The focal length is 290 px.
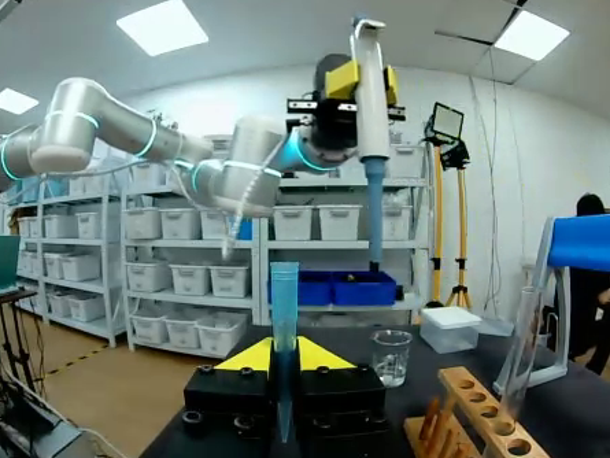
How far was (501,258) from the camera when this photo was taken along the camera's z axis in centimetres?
228.6

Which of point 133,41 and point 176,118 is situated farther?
point 176,118

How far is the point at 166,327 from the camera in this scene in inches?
78.30

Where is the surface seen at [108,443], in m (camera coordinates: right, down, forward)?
(-0.913, 1.020, 0.842)

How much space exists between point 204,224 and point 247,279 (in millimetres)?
510

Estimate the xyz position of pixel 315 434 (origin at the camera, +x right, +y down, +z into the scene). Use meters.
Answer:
(0.004, 0.059, 0.069)

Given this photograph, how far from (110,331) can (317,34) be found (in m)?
3.09

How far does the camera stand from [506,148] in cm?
230.7

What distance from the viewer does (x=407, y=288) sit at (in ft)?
7.56

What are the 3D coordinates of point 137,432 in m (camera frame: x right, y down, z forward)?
(-0.831, 1.033, 1.008)

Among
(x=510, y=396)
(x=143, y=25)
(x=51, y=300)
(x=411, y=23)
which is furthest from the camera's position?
(x=51, y=300)

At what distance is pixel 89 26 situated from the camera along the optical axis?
1368 millimetres

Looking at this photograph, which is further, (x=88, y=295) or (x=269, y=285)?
(x=88, y=295)

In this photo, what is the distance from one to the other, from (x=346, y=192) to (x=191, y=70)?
1913 millimetres

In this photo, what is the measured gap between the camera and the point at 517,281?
2256 millimetres

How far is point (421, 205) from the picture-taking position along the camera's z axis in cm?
212.3

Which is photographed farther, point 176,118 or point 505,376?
point 176,118

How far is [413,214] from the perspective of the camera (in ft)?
7.08

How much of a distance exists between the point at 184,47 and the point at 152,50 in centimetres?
28.4

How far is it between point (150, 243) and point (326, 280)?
138.4cm

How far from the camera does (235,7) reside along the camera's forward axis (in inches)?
63.50

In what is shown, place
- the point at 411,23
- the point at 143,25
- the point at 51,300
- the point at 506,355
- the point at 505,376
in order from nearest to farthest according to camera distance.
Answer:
the point at 505,376 → the point at 506,355 → the point at 143,25 → the point at 411,23 → the point at 51,300

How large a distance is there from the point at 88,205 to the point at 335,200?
261.7 cm
